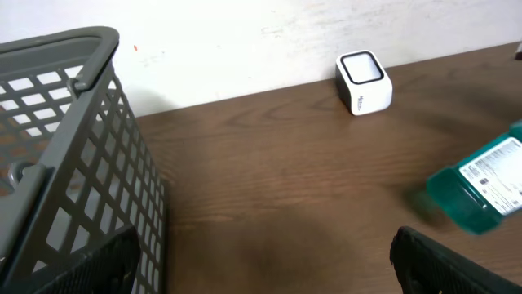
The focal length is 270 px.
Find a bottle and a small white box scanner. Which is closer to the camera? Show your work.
Bottle: at (475, 188), depth ≈ 27.8 cm
Small white box scanner: at (363, 82), depth ≈ 53.4 cm
Comparison: 27.8 < 53.4
Closer: bottle
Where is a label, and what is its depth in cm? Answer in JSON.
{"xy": [492, 171], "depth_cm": 27.5}
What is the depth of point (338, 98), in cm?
61.2
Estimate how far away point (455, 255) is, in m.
0.07
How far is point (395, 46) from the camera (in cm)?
64.4
